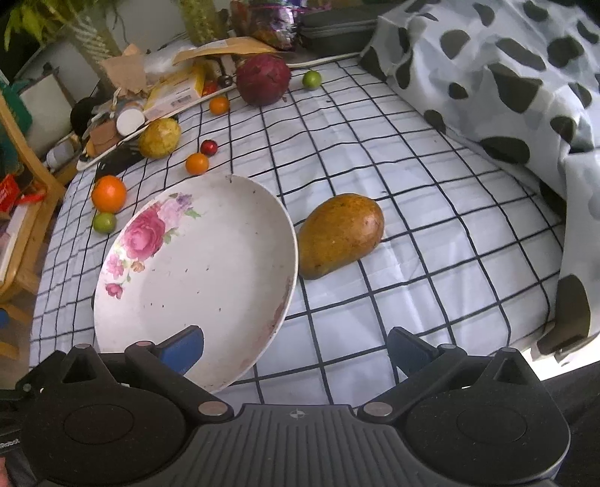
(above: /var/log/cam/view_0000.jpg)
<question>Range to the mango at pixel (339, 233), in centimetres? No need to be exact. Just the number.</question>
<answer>19</answer>
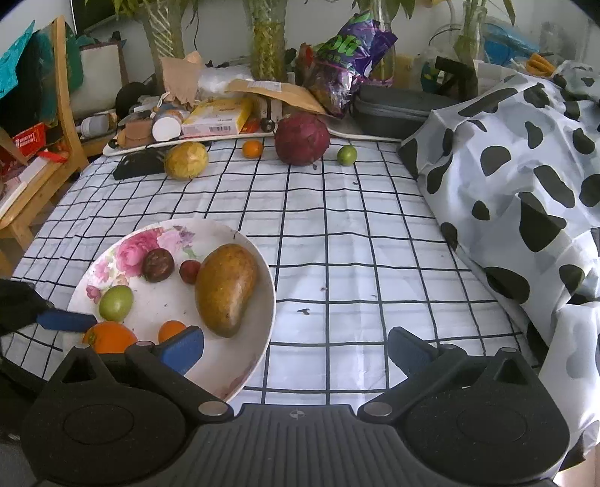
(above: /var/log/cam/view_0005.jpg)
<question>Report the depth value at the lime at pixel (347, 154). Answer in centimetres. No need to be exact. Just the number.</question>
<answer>36</answer>
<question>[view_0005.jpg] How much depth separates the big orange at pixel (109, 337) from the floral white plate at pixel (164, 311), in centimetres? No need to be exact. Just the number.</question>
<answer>7</answer>
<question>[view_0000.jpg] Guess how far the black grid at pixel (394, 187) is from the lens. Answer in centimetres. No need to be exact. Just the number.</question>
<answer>23</answer>
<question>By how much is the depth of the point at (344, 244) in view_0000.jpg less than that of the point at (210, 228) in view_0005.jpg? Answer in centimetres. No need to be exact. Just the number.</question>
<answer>7</answer>
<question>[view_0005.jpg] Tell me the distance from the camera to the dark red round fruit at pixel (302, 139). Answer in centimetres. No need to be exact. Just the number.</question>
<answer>33</answer>
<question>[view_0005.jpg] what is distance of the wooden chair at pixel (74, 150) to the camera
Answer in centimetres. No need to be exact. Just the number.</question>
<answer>65</answer>
